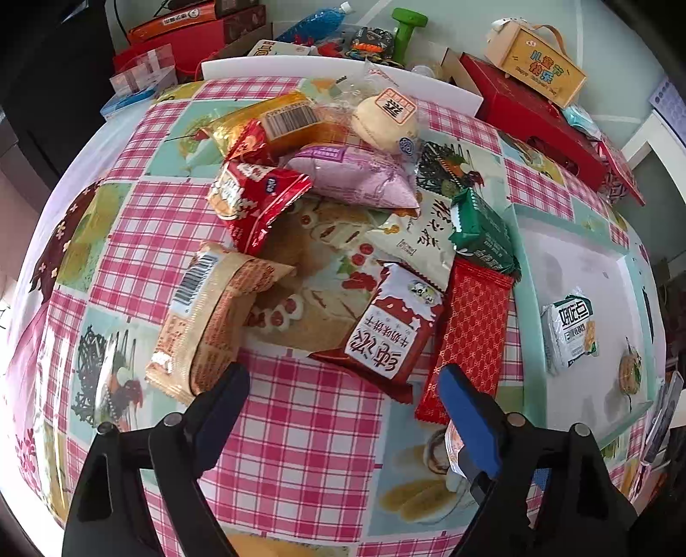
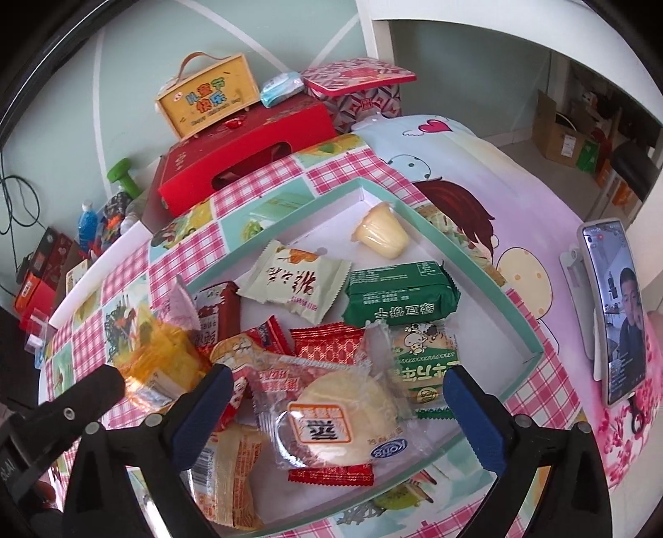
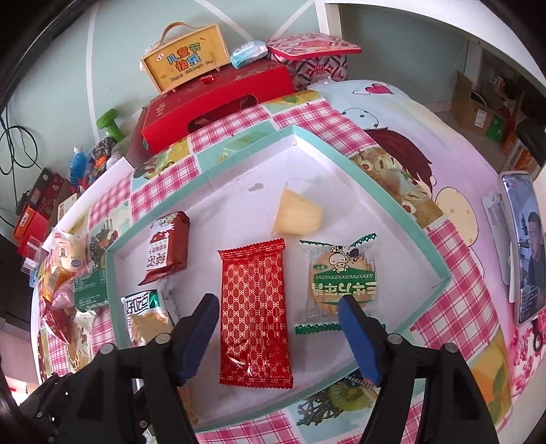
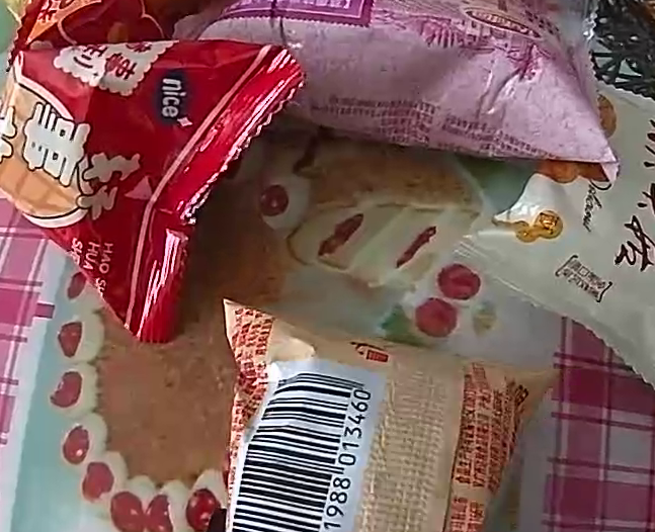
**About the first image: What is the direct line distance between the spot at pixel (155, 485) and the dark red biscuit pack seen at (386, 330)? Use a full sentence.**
A string stretched from the spot at pixel (155, 485) to the dark red biscuit pack seen at (386, 330) would measure 196 millimetres.

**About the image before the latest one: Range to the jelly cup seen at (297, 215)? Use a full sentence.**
From where the picture was taken, the jelly cup seen at (297, 215) is about 170 millimetres away.

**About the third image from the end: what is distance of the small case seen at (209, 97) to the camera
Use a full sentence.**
The z-distance from the camera to the small case seen at (209, 97) is 367 millimetres.

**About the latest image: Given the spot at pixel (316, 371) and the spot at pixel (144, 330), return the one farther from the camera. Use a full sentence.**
Depth comparison of the spot at pixel (316, 371) and the spot at pixel (144, 330): the farther is the spot at pixel (144, 330).

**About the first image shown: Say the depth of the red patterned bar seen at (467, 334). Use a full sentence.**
The camera's distance to the red patterned bar seen at (467, 334) comes out to 164 millimetres.

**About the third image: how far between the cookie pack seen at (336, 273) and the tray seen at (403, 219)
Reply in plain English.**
Straight-line distance, the cookie pack seen at (336, 273) to the tray seen at (403, 219): 74 millimetres.

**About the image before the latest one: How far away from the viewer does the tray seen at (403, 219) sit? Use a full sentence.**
Looking through the camera, the tray seen at (403, 219) is about 151 millimetres away.

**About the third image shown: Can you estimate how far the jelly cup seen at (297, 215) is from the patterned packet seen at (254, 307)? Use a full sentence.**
The distance of the patterned packet seen at (254, 307) from the jelly cup seen at (297, 215) is about 81 millimetres.

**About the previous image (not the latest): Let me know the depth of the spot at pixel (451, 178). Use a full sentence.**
The spot at pixel (451, 178) appears at a camera distance of 175 millimetres.

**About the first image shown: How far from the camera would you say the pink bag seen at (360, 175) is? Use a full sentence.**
The pink bag seen at (360, 175) is at a depth of 165 millimetres.

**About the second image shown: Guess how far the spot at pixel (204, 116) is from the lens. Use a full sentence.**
The range from the camera to the spot at pixel (204, 116) is 395 millimetres.

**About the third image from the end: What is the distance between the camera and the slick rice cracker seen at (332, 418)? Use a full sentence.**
The camera's distance to the slick rice cracker seen at (332, 418) comes out to 113 millimetres.

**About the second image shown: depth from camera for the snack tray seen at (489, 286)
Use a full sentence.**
In camera coordinates, the snack tray seen at (489, 286) has a depth of 163 millimetres.

